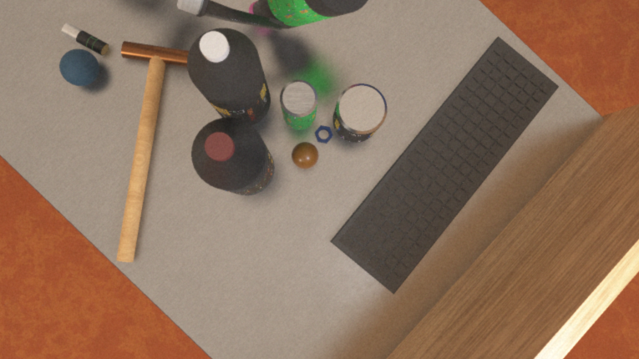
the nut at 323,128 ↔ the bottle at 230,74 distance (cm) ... 28.3
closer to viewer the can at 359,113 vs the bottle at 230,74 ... bottle
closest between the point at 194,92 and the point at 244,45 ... point at 244,45
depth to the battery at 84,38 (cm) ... 92.8
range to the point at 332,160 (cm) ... 94.8
